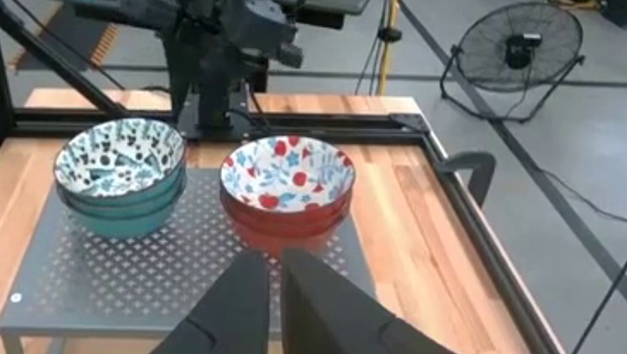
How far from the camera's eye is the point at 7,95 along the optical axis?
0.853m

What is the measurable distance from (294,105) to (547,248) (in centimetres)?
148.7

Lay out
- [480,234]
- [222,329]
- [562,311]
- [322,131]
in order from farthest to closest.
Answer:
[562,311] → [322,131] → [480,234] → [222,329]

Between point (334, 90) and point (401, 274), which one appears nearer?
point (401, 274)

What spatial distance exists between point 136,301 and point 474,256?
1.656ft

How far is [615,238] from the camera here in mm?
2316

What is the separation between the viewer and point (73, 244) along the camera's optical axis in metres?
0.497

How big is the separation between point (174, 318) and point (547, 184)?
2384 mm

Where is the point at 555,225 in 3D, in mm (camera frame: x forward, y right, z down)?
(2338, 922, 190)

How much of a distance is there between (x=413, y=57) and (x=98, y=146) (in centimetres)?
316.8

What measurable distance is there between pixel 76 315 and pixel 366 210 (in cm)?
50.5

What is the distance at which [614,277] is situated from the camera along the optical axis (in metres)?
2.132

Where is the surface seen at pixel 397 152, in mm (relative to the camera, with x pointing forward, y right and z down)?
(991, 139, -43)

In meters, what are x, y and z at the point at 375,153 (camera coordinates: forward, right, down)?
(0.979, 0.100, -0.040)

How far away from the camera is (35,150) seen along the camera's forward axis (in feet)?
2.820

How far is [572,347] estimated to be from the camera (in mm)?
1839

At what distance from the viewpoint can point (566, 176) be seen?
263.3 centimetres

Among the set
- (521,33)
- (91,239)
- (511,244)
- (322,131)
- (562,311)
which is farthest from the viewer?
(521,33)

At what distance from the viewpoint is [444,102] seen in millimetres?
3068

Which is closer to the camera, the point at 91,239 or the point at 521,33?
the point at 91,239

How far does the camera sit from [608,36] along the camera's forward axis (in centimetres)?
411.7

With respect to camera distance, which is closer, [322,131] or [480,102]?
[322,131]

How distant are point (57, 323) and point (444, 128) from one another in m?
2.587
